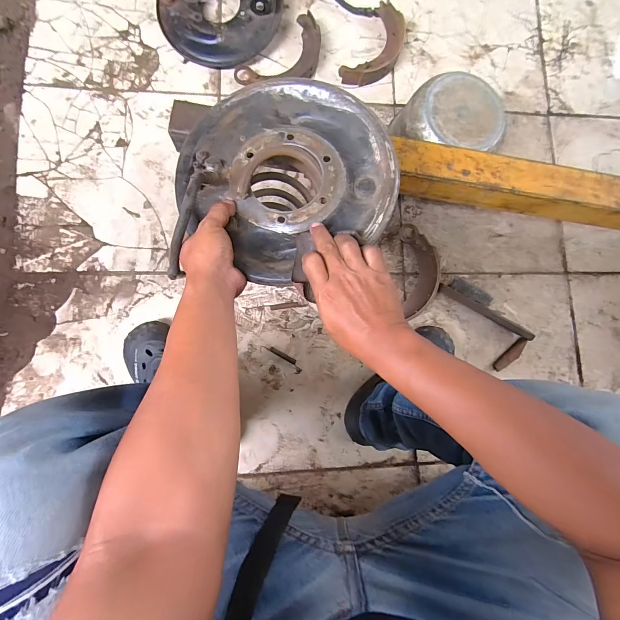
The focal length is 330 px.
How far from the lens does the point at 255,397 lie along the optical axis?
0.662m

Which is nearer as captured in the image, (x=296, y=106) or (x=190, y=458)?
(x=190, y=458)

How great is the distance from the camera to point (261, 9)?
2.233 feet

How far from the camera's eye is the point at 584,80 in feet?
2.689

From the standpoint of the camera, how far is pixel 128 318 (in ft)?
2.137

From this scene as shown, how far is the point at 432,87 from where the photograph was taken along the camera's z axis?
639mm

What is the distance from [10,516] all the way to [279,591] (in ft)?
0.692

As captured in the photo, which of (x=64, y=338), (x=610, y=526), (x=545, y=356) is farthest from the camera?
(x=545, y=356)

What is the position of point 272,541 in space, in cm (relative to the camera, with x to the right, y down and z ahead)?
(-3.2, 19.8, 28.0)

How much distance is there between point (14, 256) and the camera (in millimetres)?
634

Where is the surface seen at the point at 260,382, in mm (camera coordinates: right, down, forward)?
(-100, 147, 663)

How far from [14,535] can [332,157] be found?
0.439 metres

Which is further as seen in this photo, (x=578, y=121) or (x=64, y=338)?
(x=578, y=121)

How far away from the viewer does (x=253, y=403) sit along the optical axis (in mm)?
660

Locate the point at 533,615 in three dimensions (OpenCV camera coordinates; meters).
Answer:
(0.185, 0.253, 0.275)

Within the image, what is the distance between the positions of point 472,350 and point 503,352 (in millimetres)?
73

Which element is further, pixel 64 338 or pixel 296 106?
pixel 64 338

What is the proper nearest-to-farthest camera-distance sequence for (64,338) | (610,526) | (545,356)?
(610,526) → (64,338) → (545,356)

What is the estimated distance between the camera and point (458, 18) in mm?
802

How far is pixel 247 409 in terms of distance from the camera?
66.2 centimetres

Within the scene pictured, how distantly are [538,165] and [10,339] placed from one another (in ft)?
3.344

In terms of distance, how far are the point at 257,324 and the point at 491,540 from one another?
0.506m

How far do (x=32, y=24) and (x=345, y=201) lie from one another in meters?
0.820
